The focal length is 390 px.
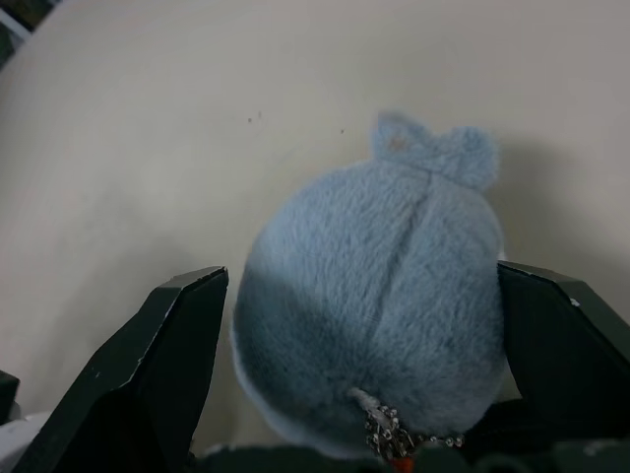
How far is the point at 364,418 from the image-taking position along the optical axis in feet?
0.27

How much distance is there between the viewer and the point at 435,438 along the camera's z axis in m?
0.08

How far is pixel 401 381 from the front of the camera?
0.08 m

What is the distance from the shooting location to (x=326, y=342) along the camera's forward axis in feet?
0.27

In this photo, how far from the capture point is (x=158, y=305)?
0.07 meters

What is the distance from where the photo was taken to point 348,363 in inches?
3.22

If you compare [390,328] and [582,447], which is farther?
[390,328]

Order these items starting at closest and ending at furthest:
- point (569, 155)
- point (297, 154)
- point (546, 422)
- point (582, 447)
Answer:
point (582, 447) → point (546, 422) → point (569, 155) → point (297, 154)

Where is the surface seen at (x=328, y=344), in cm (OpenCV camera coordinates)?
(0.4, 2.3, 8.3)

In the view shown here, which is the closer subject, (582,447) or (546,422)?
(582,447)

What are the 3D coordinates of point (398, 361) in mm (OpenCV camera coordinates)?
(18, 26, 80)

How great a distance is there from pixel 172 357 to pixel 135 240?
0.18 metres

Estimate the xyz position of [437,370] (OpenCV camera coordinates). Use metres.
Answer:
(0.027, 0.028, 0.080)

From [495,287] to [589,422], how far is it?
0.03m

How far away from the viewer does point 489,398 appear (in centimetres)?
8.5

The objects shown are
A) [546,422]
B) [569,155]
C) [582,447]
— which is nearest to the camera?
[582,447]

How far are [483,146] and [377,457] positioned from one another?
0.252ft

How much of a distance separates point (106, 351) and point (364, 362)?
0.05 m

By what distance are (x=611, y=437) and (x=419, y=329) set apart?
3.5 cm

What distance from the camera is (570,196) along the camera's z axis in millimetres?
118

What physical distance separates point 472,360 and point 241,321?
53 millimetres

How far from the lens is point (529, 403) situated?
0.08m
